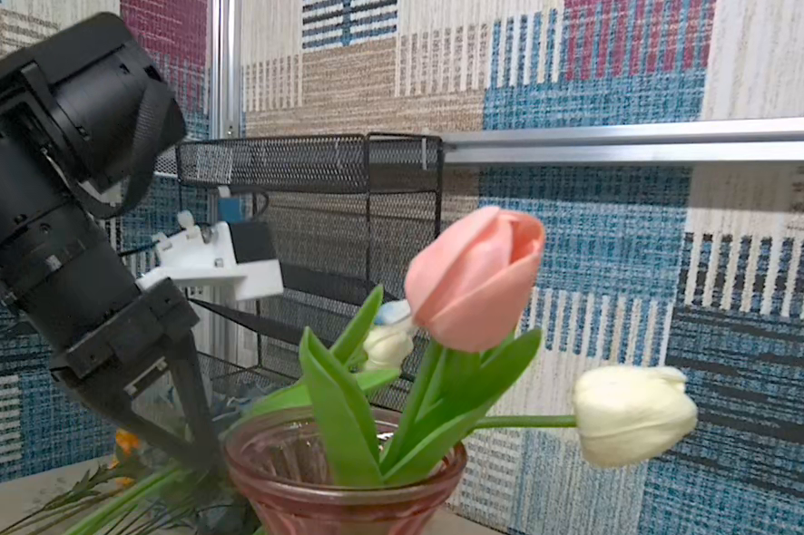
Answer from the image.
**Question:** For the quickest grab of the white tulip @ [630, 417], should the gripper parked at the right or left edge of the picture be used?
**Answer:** Right

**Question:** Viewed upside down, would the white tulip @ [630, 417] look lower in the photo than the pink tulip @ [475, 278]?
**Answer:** No

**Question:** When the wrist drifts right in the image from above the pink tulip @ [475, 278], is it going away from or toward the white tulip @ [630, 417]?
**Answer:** Toward

